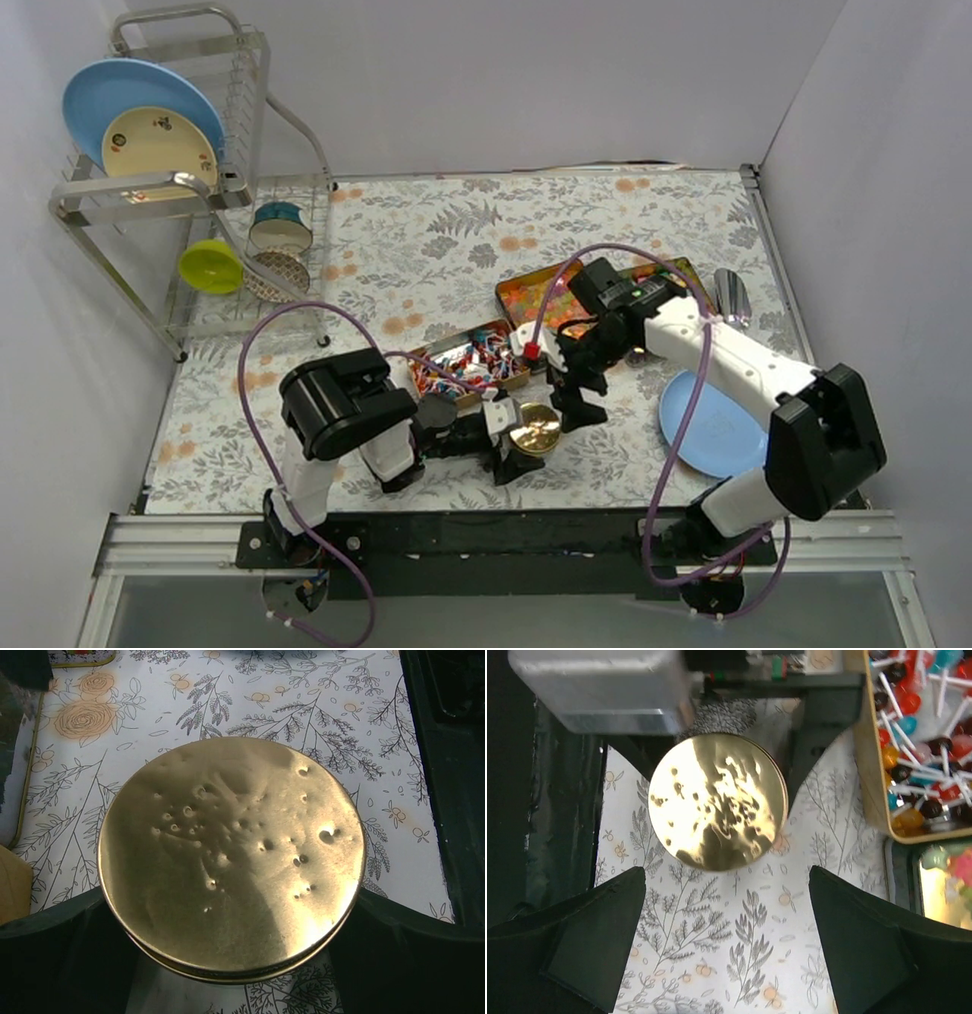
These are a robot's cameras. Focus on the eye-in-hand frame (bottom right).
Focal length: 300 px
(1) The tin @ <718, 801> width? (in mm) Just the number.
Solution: 81
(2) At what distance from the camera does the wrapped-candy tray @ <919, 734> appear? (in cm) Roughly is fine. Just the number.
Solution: 21
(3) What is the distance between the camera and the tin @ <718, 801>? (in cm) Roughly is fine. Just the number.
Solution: 17
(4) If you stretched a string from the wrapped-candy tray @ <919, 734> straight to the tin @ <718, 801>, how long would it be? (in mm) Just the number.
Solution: 155
